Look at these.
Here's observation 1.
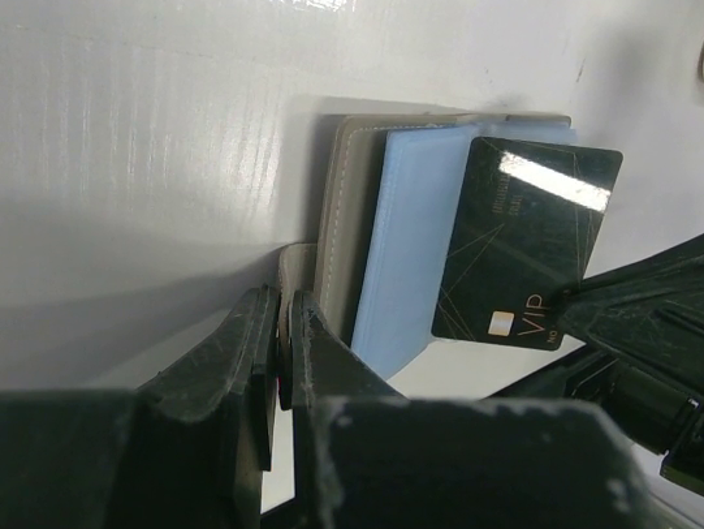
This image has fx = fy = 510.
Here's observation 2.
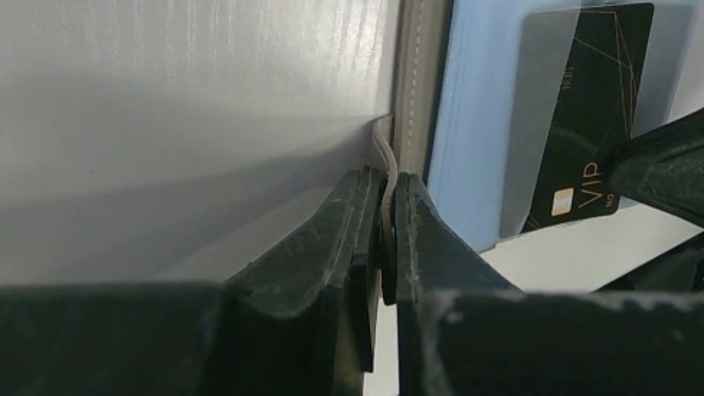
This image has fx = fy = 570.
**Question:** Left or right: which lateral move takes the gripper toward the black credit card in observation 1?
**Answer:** Right.

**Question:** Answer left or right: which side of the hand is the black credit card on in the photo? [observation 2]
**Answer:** Right.

